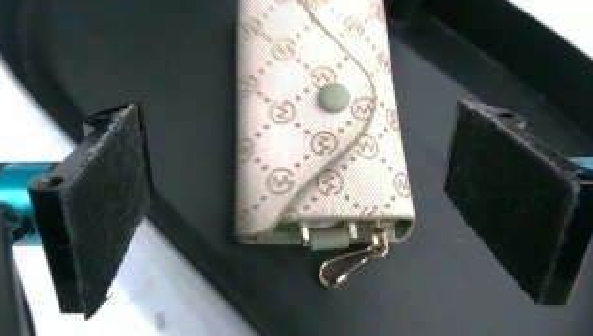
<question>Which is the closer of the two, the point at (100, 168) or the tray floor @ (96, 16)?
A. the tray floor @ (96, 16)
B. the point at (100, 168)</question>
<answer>B.</answer>
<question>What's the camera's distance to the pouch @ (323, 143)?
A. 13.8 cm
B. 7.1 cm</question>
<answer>A.</answer>
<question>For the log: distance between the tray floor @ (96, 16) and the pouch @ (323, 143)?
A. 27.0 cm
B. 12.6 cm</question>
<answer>B.</answer>
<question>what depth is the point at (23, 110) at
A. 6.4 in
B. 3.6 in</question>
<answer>A.</answer>
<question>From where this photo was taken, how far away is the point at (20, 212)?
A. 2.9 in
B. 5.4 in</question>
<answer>A.</answer>
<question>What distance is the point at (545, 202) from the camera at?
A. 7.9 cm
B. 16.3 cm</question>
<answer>A.</answer>
